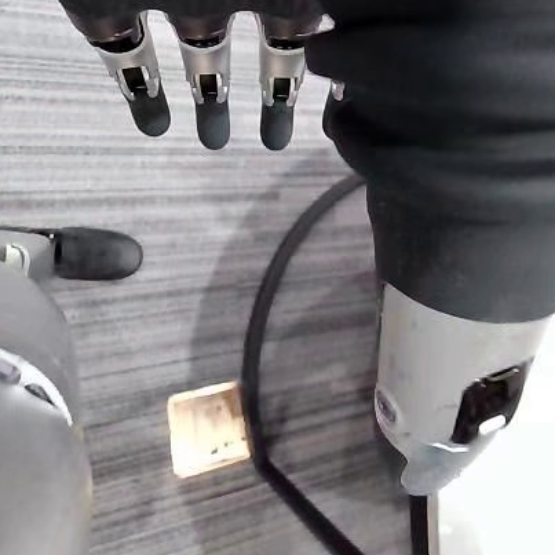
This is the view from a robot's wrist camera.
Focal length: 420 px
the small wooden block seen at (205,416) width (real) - 10 cm
